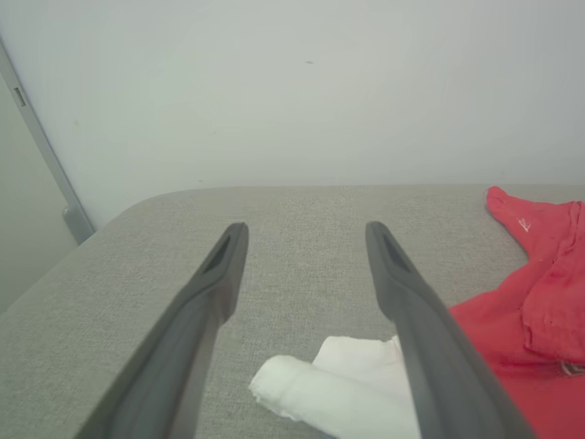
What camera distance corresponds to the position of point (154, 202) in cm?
48.6

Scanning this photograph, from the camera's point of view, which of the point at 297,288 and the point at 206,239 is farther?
the point at 206,239

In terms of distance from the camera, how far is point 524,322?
0.18 m

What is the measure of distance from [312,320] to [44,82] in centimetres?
75.3

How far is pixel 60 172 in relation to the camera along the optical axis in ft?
2.43

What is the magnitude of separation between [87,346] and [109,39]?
22.06 inches

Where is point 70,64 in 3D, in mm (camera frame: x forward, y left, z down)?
(596, 438, -307)

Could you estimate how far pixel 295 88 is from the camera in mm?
541

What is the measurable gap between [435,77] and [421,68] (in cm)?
2.9

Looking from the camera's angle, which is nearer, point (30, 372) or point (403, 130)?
point (30, 372)

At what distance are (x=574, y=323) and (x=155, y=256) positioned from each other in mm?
374

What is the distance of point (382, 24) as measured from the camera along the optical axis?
459 millimetres

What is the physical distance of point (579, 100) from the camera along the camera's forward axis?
1.482ft

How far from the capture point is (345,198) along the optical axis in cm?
40.5

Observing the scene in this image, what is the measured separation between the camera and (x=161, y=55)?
21.87 inches

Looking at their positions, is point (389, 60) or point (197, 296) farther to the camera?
point (389, 60)

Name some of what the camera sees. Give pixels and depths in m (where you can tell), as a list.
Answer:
- pale wall (319, 91): 0.534 m
- sleeve (343, 385)

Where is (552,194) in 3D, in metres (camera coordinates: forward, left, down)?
(0.356, -0.341, -0.032)
